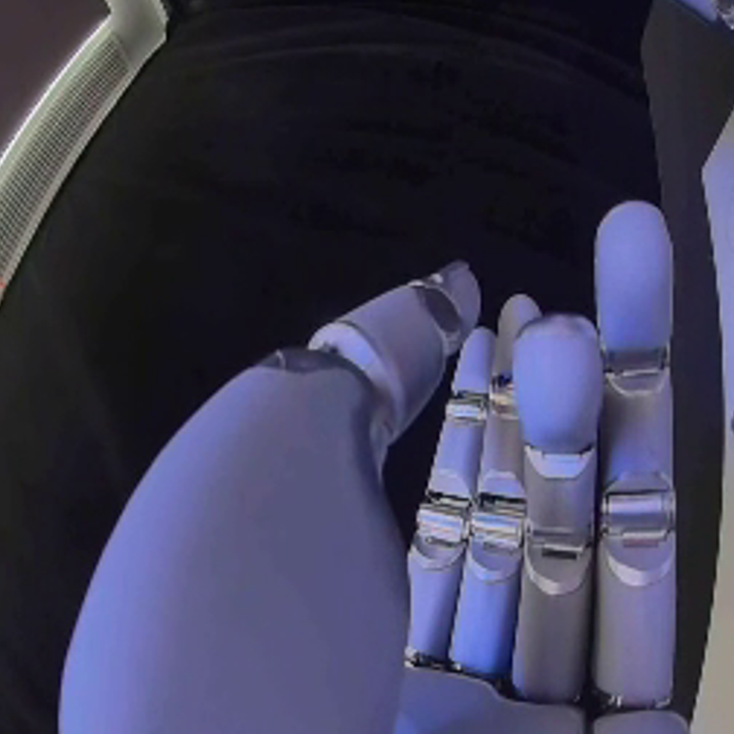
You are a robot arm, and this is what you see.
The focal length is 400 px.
[INFO] the surface at (222, 295) z-depth (mm): 770
[INFO] the surface at (683, 202) → the surface at (222, 295) length (mm): 763
[INFO] camera-to-surface at (569, 53) distance (mm): 957
